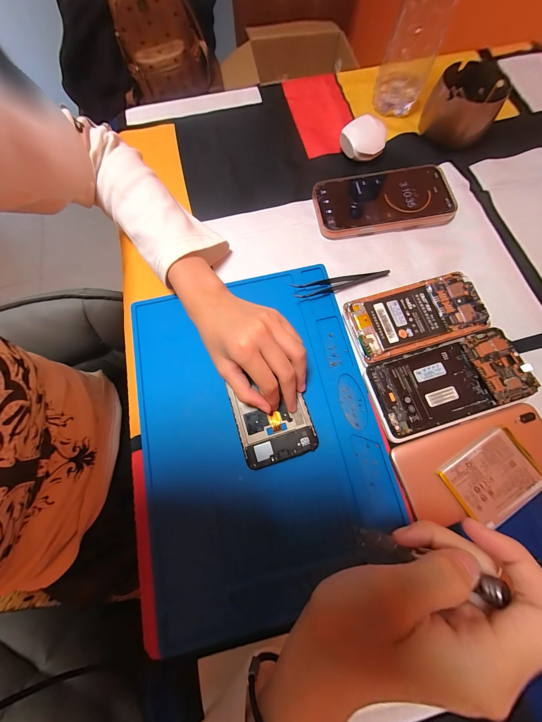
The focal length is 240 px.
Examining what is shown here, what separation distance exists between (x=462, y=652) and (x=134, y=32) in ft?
4.152

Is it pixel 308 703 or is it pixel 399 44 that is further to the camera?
pixel 399 44

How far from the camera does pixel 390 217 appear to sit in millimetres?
284

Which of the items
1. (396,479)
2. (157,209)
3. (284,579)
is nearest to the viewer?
(284,579)

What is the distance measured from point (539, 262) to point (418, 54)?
311mm

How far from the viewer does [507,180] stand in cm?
31.5

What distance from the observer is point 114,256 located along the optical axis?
4.094 ft

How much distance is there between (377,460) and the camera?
0.224m

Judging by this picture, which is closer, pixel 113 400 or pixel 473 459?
pixel 473 459

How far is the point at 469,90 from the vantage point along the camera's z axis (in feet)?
1.031

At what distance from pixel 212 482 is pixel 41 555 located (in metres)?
0.247

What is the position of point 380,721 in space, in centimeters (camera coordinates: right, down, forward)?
(8.2, 27.3, 17.9)

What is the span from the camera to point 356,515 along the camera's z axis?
0.683 ft

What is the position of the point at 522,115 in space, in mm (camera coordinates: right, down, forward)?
(368, -359, 346)

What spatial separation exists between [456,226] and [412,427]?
25.5 cm

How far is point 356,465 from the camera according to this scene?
224 mm

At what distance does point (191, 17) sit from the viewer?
2.417 ft

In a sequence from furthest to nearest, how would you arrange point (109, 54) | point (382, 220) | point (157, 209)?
point (109, 54), point (382, 220), point (157, 209)

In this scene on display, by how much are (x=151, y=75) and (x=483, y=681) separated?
1.276 meters

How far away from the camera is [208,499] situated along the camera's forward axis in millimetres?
217

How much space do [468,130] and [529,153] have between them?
98 millimetres

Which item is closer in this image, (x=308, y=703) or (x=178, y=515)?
(x=308, y=703)

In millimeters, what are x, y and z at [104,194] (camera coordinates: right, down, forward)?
(-180, -180, 256)
